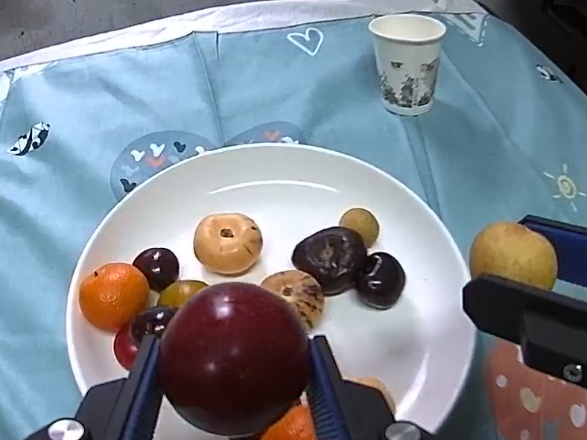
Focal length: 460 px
Would the paper cup need a longer hook than the dark red plum to pull it in to the camera?

yes

If this photo were flipped upside down, would the dark red plum appear below the paper cup?

no

If the two were slid sideways, each keeping its distance from the camera, until they overlapped in the picture, which of the orange at <114, 294> or the dark red plum would be partly hidden?

the orange

A robot computes the horizontal offset from the paper cup to the dark red plum in image pixels, with x increasing rightward. Is that offset positive or negative?

negative

If the photo were rotated 180 degrees, would the paper cup be to the right or left of the orange at <114, 294>?

left

Moving rightward in the image from the orange at <114, 294>, is the gripper heading away from or toward the dark red plum?

toward

